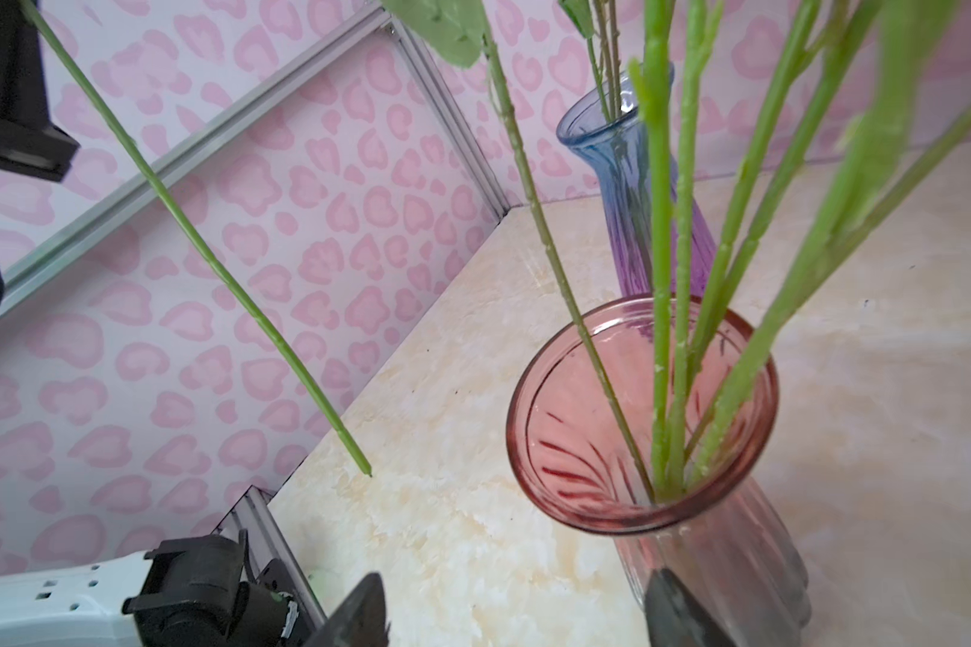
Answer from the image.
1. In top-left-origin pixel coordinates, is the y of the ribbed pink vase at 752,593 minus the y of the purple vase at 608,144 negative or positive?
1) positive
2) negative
1)
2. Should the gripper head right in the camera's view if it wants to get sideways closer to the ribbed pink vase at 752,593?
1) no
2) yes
2)
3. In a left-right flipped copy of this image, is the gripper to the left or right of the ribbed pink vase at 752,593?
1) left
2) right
2)
